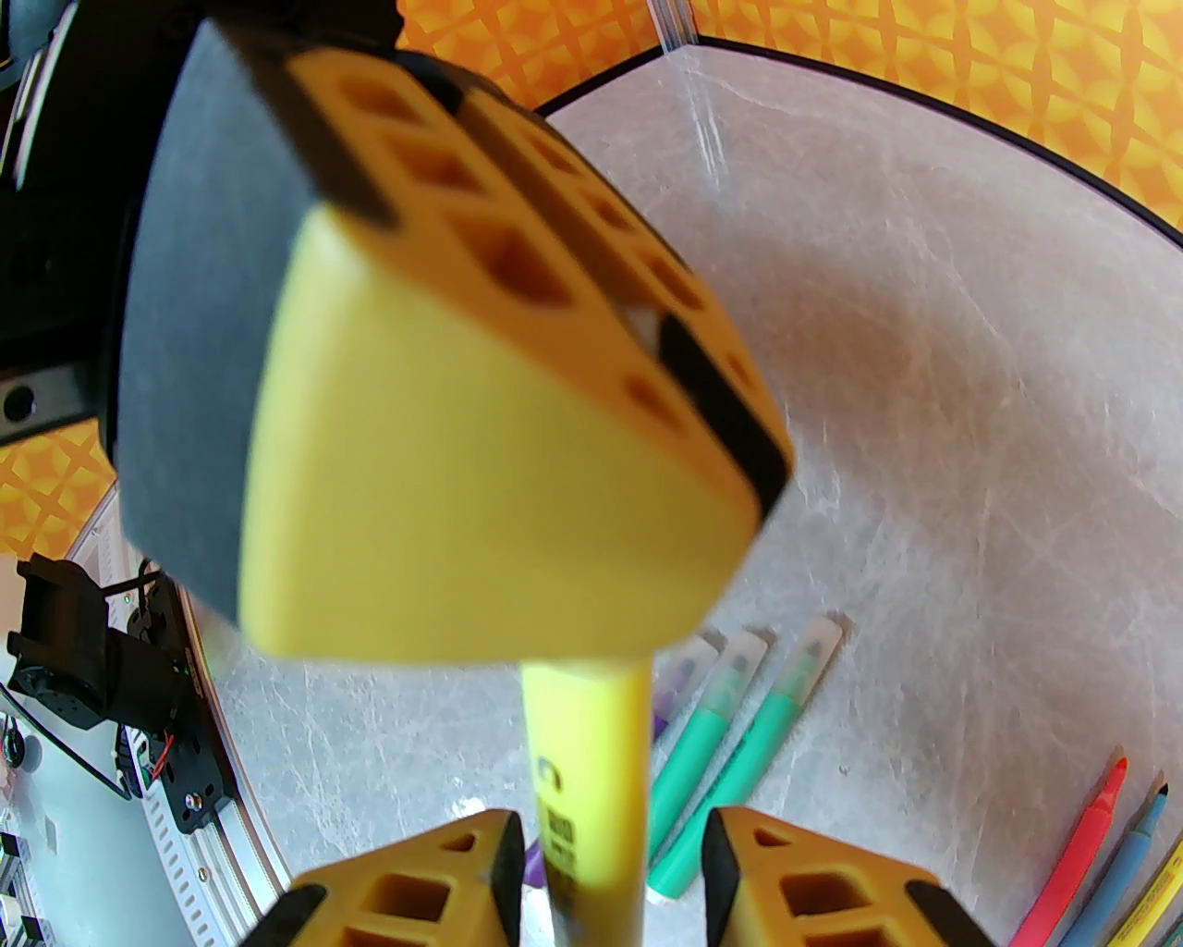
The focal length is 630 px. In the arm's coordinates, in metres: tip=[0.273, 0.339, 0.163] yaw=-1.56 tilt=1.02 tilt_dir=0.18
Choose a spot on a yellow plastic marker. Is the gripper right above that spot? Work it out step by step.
Yellow plastic marker: at (597, 853)
Where the gripper would land: (609, 817)
Offset right in the image ≈ 0.003 m
Offset up in the image ≈ -0.006 m
Image right, in the arm's axes = (cos(yaw), sin(yaw)) = (cos(-1.56), sin(-1.56)) = (0.011, -1.000)
Image up, in the arm's axes = (-sin(yaw), cos(yaw)) = (1.000, 0.011)
Move = offset right × image right + offset up × image up = 0.003 × (0.011, -1.000) + (-0.006) × (1.000, 0.011) = (-0.006, -0.003) m
Goal = tip + move = (0.273, 0.339) + (-0.006, -0.003) = (0.267, 0.336) m
Length of the move = √((-0.006)² + (-0.003)²) = 0.007 m
Lined up (within 0.02 m)? 0.007 < 0.02, so yes
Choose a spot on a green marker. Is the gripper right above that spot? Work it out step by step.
Green marker: at (671, 876)
Where the gripper would land: (609, 817)
Offset right in the image ≈ -0.013 m (as if seen from straight overhead; perspective puts the point's pixel right of the landing spot)
Offset up in the image ≈ -0.022 m
Image right, in the arm's axes = (cos(yaw), sin(yaw)) = (cos(-1.56), sin(-1.56)) = (0.011, -1.000)
Image up, in the arm's axes = (-sin(yaw), cos(yaw)) = (1.000, 0.011)
Move = offset right × image right + offset up × image up = -0.013 × (0.011, -1.000) + (-0.022) × (1.000, 0.011) = (-0.022, 0.013) m
Goal = tip + move = (0.273, 0.339) + (-0.022, 0.013) = (0.251, 0.352) m
Length of the move = √((-0.022)² + 0.013²) = 0.026 m
Lined up (within 0.02 m)? 0.026 ≥ 0.02, so no
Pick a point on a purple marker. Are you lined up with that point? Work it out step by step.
Purple marker: at (684, 672)
Where the gripper would land: (609, 817)
Offset right in the image ≈ -0.006 m (as if seen from straight overhead; perspective puts the point's pixel right of the landing spot)
Offset up in the image ≈ 0.064 m
Image right, in the arm's axes = (cos(yaw), sin(yaw)) = (cos(-1.56), sin(-1.56)) = (0.011, -1.000)
Image up, in the arm's axes = (-sin(yaw), cos(yaw)) = (1.000, 0.011)
Move = offset right × image right + offset up × image up = -0.006 × (0.011, -1.000) + 0.064 × (1.000, 0.011) = (0.064, 0.007) m
Goal = tip + move = (0.273, 0.339) + (0.064, 0.007) = (0.337, 0.346) m
Length of the move = √(0.064² + 0.007²) = 0.064 m
Lined up (within 0.02 m)? 0.064 ≥ 0.02, so no
